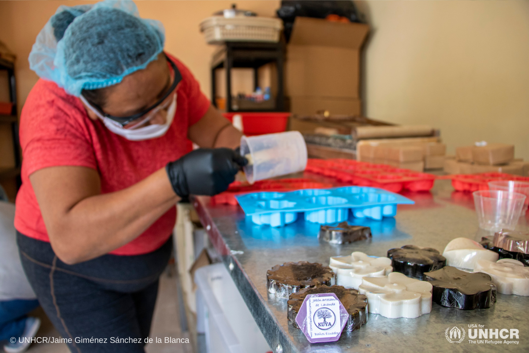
> the cardboard box at (323, 58) how wide
A: 23.8cm
B: 40.5cm
C: 68.8cm
B
> Is the safety glasses at (149, 110) nearer the camera than the red silicone soap mold at (372, 174), or is it the reverse?
A: the red silicone soap mold
B: the safety glasses
B
